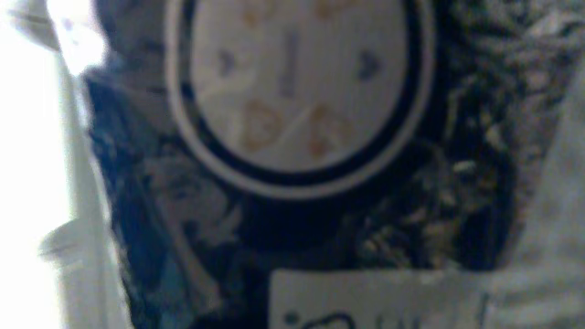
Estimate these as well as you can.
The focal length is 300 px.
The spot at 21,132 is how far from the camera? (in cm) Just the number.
20.4
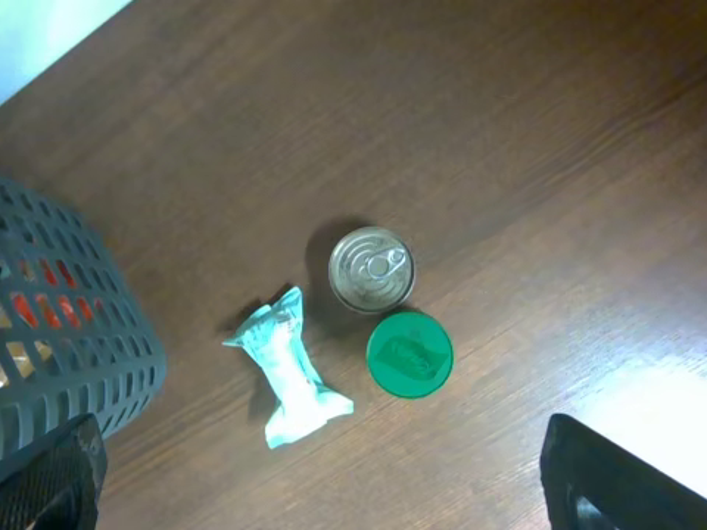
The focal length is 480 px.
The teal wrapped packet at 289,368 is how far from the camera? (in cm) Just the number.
41.4
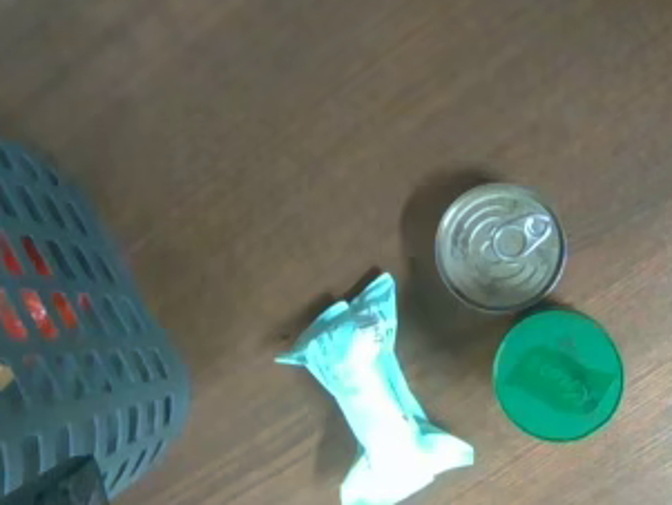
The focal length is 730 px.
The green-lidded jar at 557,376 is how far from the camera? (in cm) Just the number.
35.2
